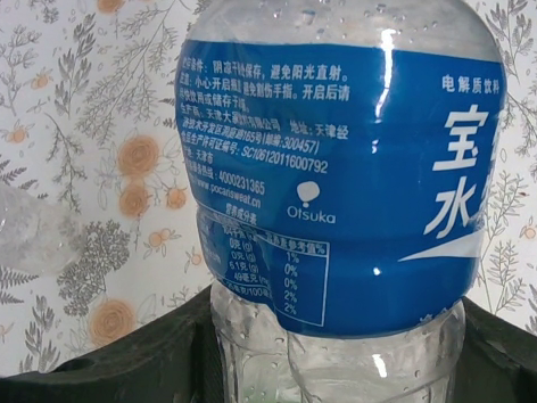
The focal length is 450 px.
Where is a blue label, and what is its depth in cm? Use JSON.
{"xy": [339, 159], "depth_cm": 6.4}
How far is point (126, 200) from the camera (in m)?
0.389
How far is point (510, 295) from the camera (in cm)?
32.7
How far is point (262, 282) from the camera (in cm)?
7.8
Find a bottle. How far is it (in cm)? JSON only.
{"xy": [341, 83], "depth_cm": 6.1}
